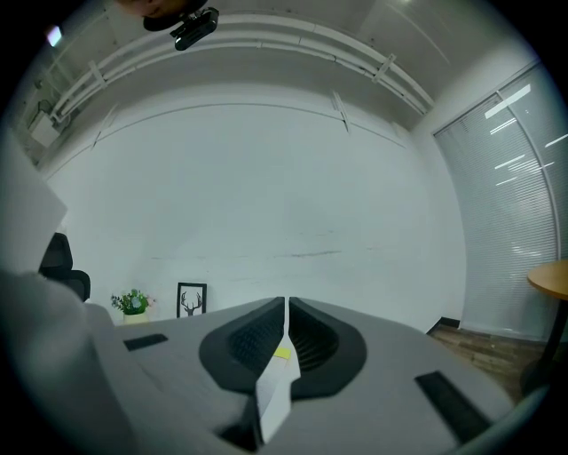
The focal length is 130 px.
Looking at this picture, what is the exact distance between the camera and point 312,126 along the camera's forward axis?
2.800 ft

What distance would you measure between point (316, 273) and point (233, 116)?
3.799ft

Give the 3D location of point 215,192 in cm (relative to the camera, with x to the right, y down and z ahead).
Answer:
(-37.2, -19.8, 64.8)

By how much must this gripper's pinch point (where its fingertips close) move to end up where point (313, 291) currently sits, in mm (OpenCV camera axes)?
(154, 272, 553)

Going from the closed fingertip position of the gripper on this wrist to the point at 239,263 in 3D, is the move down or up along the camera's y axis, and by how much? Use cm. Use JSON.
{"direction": "down", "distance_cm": 10.8}

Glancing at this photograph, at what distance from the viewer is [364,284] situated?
2.374 feet

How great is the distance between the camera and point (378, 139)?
39.85 inches

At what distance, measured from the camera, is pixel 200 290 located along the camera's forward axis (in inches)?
21.28

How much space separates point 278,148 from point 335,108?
0.863 metres

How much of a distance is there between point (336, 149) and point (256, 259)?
3.004 feet

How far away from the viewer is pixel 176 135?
25.60 inches

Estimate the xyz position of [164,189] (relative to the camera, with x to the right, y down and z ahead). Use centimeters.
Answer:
(-68.8, -22.9, 59.3)

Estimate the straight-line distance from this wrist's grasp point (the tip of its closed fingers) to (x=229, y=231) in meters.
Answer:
0.593

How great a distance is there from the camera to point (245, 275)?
611mm

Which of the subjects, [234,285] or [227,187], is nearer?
[234,285]

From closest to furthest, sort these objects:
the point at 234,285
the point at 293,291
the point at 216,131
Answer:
the point at 234,285 < the point at 293,291 < the point at 216,131

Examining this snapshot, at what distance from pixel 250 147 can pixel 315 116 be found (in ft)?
2.075

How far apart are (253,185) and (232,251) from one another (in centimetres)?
36.5

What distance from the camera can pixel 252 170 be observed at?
27.78 inches

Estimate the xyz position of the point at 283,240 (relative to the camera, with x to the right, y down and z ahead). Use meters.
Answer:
(-0.010, 0.053, 0.675)

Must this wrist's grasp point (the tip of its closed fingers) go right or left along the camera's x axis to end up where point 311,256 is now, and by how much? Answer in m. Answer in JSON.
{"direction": "right", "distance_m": 0.145}

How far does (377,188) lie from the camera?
0.873 m

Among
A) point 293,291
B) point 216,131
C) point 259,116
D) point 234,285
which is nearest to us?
point 234,285

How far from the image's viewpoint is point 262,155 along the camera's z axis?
732 mm

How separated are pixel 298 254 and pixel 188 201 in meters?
0.647

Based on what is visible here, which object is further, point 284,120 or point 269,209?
point 284,120
